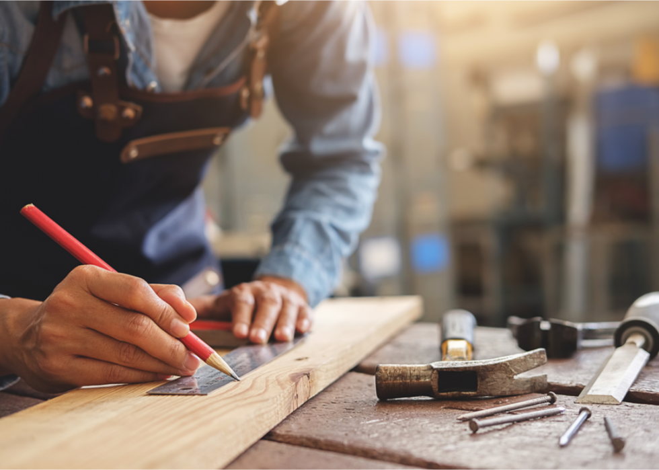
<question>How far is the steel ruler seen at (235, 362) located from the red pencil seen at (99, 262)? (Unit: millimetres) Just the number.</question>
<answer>121</answer>
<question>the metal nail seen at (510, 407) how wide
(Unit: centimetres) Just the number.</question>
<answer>0.4</answer>
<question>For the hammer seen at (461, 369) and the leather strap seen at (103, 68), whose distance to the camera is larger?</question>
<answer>leather strap</answer>
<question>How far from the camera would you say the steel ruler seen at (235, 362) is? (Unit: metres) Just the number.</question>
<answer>0.618</answer>
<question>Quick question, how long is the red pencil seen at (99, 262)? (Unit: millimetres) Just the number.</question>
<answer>185</answer>
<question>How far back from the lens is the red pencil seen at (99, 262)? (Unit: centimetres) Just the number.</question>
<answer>58.7</answer>
